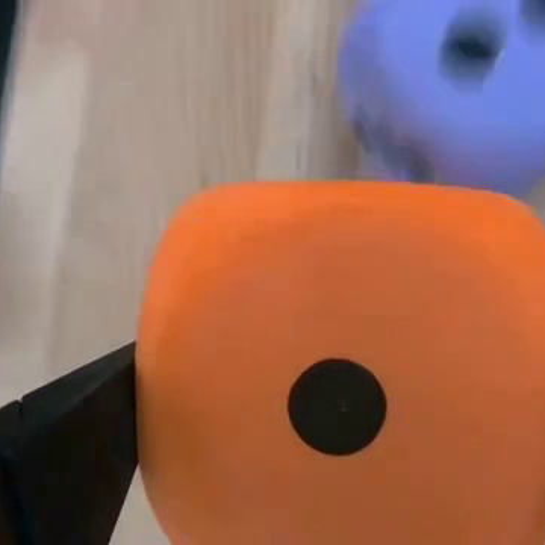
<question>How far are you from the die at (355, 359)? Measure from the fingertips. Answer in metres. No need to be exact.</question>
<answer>approx. 0.03 metres</answer>
